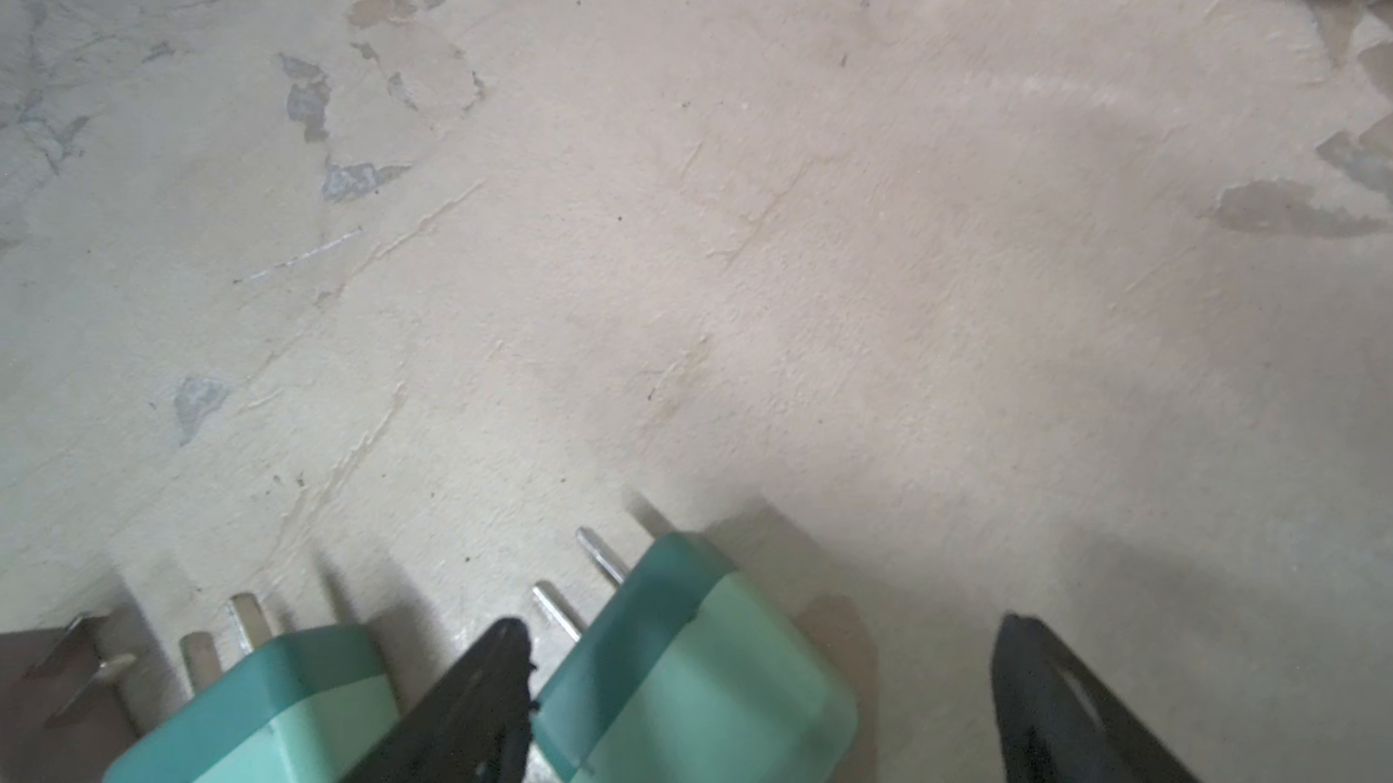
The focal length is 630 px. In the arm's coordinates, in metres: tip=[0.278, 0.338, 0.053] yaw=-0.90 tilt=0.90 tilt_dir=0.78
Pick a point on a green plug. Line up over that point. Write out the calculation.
Green plug: at (694, 705)
Where the gripper would land: (774, 655)
Error right in the picture ≈ -0.013 m
Error up in the picture ≈ -0.006 m
Picture right, in the arm's axes = (cos(yaw), sin(yaw)) = (cos(-0.90), sin(-0.90)) = (0.622, -0.783)
Picture up, in the arm's axes = (-sin(yaw), cos(yaw)) = (0.783, 0.622)
Move = error right × picture right + error up × picture up = -0.013 × (0.622, -0.783) + (-0.006) × (0.783, 0.622) = (-0.013, 0.006) m
Goal = tip + move = (0.278, 0.338) + (-0.013, 0.006) = (0.265, 0.344) m
Distance to move = √((-0.013)² + 0.006²) = 0.014 m
Lined up before moving (within 0.02 m)? 0.014 < 0.02, so yes
